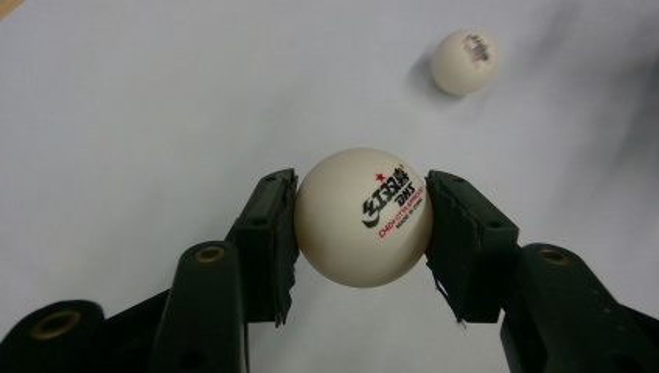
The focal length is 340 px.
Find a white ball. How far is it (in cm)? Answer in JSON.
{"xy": [362, 204], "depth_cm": 7.2}
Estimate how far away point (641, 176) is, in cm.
22.5
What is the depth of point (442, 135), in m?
0.225
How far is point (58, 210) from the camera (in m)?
0.194
